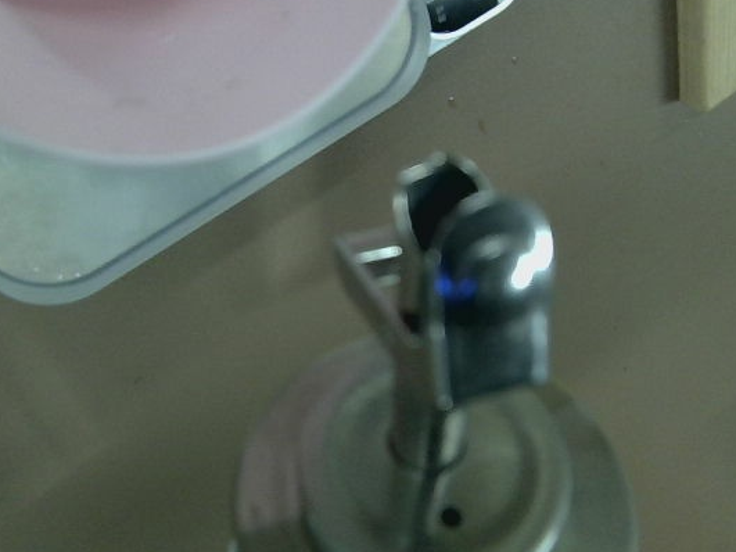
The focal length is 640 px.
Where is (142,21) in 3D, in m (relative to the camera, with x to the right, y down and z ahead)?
(-0.043, -0.048, 0.119)

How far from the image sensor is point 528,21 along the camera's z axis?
25.6 centimetres

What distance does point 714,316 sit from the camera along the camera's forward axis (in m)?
0.49

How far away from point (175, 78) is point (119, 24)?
27mm

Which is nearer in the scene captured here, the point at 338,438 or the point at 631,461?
the point at 338,438

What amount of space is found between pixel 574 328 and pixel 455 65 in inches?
8.36

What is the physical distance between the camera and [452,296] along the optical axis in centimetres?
12.0

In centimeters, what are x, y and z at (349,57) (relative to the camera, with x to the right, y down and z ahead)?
(-0.3, -3.1, 9.1)

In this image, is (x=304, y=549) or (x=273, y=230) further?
(x=273, y=230)

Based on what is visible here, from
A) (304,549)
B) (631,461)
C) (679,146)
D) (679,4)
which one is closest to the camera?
(304,549)

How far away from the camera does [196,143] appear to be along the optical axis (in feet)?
0.28

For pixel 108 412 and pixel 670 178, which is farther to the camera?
pixel 670 178

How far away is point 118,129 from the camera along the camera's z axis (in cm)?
8.6

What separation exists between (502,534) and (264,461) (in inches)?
2.52

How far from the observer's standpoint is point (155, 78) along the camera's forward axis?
10.2 cm

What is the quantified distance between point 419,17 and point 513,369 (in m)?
0.12

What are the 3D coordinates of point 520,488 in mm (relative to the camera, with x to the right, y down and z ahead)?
(39, 55, 168)

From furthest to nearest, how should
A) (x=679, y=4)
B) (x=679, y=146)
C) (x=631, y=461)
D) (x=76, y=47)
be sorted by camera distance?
(x=631, y=461)
(x=679, y=146)
(x=679, y=4)
(x=76, y=47)

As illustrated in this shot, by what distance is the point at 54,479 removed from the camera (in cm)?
27.2

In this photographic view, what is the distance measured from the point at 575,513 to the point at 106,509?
0.724ft

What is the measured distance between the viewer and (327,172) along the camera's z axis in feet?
0.82

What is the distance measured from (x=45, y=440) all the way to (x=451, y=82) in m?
0.22

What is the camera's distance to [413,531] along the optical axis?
15.9 centimetres
